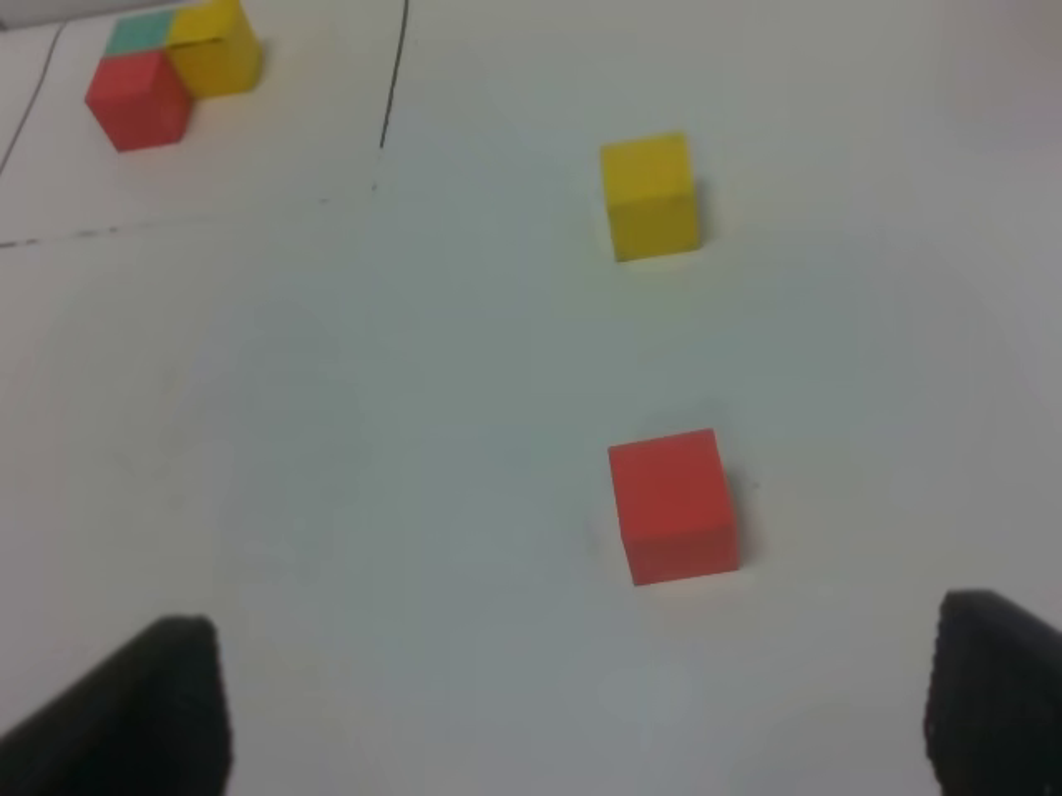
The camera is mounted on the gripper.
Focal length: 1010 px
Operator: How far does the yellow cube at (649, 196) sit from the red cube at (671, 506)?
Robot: About 6.2 inches
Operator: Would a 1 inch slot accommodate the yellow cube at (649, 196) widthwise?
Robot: No
